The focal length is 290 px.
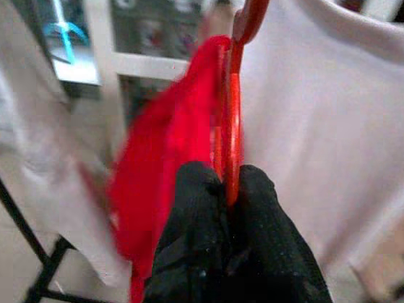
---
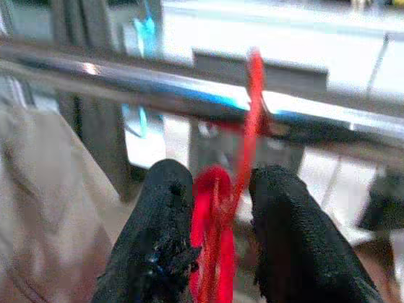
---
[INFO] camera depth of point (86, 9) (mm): 915
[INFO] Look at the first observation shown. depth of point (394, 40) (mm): 228
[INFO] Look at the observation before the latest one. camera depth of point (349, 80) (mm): 268
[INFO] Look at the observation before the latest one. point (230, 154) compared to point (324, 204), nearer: point (230, 154)
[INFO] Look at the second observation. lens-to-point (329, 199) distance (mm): 549
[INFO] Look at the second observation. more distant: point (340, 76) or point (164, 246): point (340, 76)
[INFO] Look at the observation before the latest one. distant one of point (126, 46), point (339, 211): point (126, 46)
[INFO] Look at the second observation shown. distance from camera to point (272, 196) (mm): 78
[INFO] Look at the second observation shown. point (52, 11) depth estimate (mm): 959
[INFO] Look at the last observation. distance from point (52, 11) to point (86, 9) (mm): 139
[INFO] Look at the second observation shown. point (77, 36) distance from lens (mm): 917
